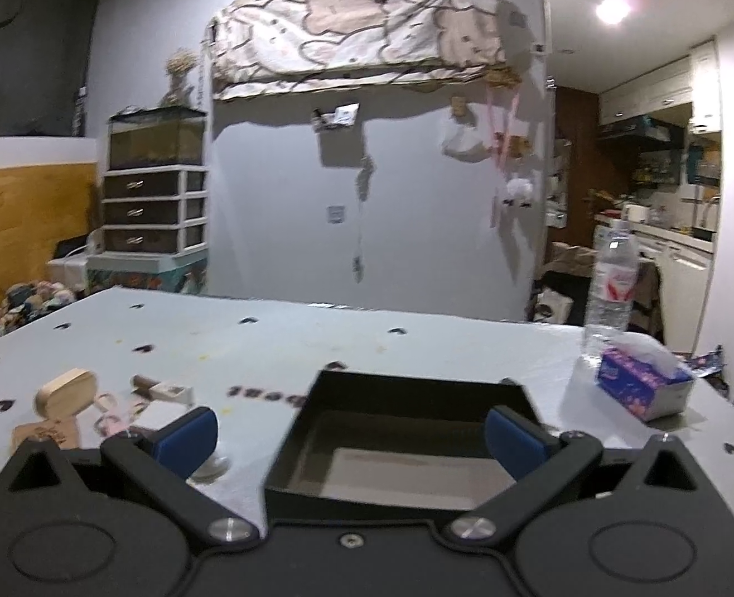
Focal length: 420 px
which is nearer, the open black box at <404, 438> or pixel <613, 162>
the open black box at <404, 438>

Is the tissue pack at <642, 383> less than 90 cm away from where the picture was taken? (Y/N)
Y

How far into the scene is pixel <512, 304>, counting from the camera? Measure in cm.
around 131.6 cm

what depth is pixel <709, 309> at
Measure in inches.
around 57.5 in

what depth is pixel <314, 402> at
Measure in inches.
around 14.3 in

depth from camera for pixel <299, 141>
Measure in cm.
around 127.7 cm

